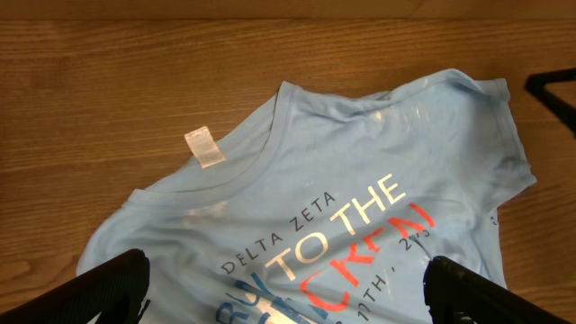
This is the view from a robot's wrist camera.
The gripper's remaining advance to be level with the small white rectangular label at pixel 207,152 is 22.3 centimeters.
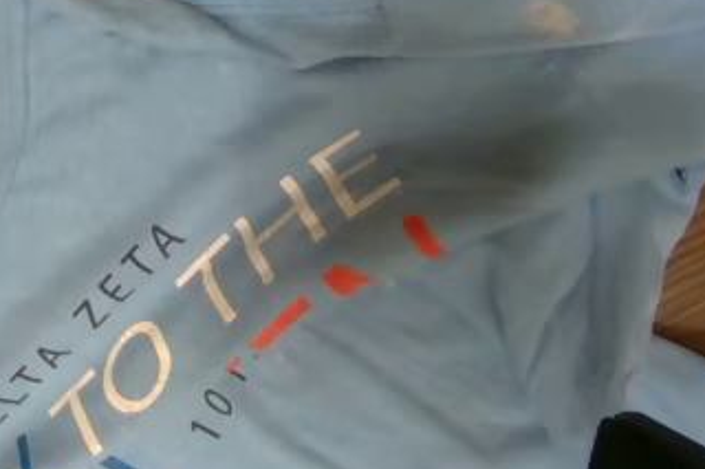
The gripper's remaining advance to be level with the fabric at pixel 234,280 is 17.3 centimeters.
